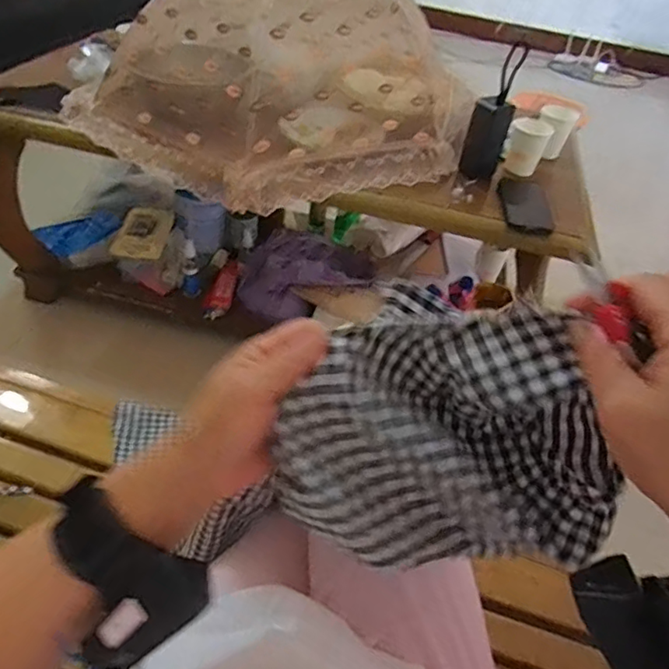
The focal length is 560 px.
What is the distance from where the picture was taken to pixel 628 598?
24.3 centimetres

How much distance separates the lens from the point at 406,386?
34.2cm

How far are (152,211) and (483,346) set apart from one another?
1152 millimetres

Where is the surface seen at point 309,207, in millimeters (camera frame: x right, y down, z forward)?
(-67, -345, 1514)

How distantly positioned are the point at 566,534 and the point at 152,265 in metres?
1.15

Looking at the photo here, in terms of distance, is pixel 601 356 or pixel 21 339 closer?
pixel 601 356

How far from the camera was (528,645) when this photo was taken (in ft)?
2.03

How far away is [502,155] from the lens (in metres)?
1.05

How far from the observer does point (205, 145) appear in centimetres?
90.8

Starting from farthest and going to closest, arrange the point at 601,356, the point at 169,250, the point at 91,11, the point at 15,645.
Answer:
the point at 91,11 > the point at 169,250 > the point at 15,645 > the point at 601,356

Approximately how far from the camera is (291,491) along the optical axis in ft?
1.02

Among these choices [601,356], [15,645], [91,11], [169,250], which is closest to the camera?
[601,356]

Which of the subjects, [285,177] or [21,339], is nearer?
[285,177]

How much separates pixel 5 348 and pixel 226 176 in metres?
0.74

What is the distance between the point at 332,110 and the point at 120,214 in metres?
0.63

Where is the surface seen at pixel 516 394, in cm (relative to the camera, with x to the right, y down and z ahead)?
(9.4, 3.1, 28.8)

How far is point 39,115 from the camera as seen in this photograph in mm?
1024

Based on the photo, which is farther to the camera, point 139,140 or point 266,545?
point 139,140

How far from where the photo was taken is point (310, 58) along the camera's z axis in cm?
104.6

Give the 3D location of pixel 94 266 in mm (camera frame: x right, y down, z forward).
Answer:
(-552, -157, 1284)

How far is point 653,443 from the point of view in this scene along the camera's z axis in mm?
227

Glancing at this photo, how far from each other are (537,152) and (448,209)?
0.761ft

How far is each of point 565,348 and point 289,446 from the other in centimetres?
15.6
